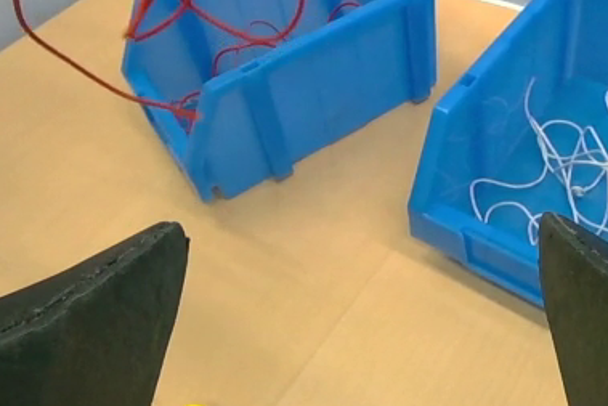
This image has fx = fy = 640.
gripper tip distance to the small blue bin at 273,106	30.6 cm.
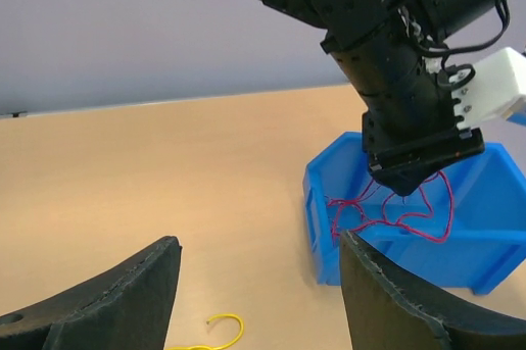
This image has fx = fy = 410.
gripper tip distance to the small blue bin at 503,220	41.6 cm.
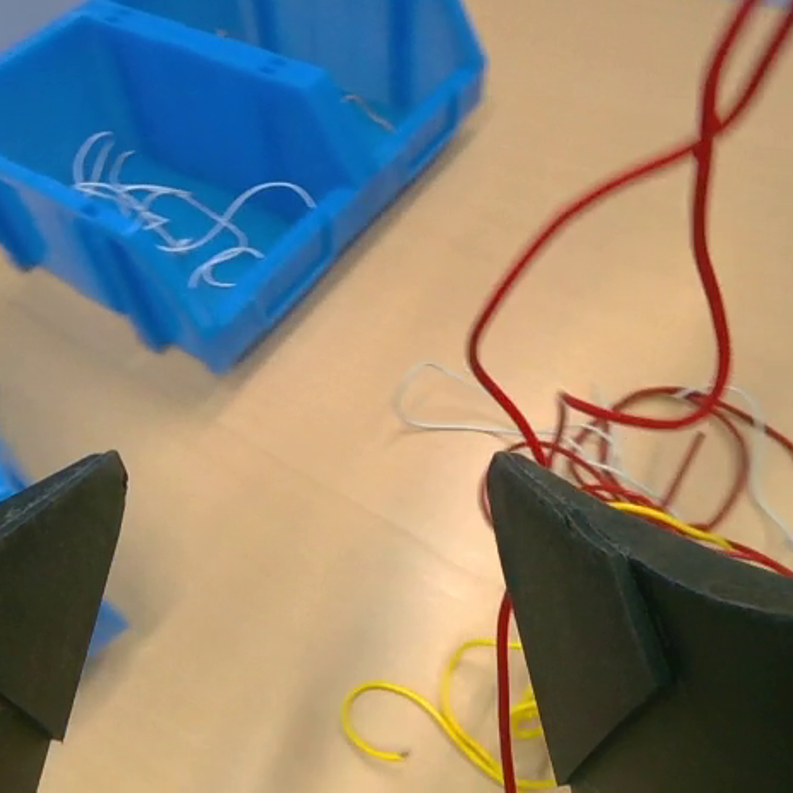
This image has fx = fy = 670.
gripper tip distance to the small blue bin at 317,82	30.0 cm.
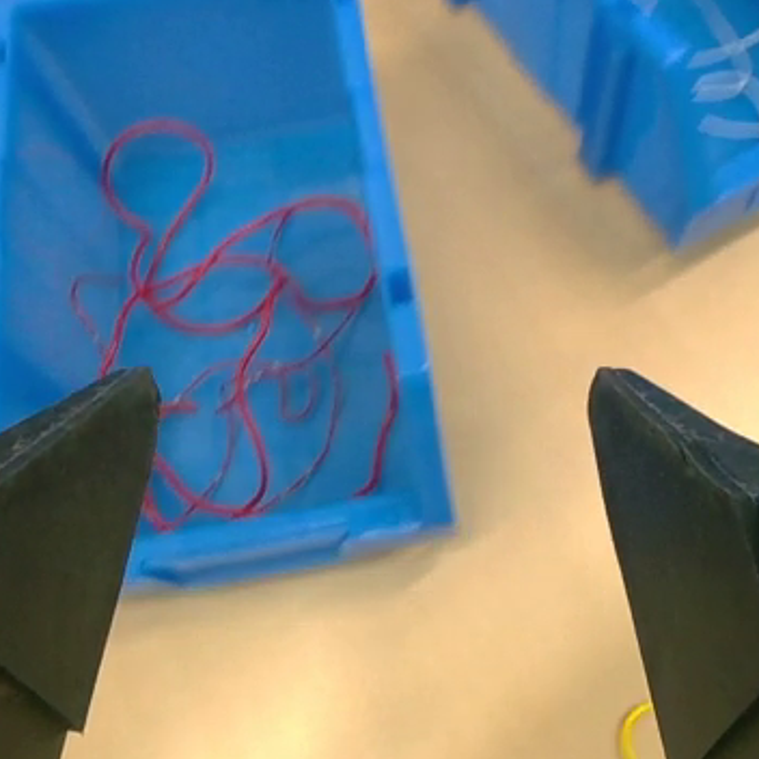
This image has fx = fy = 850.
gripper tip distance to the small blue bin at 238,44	27.3 cm.
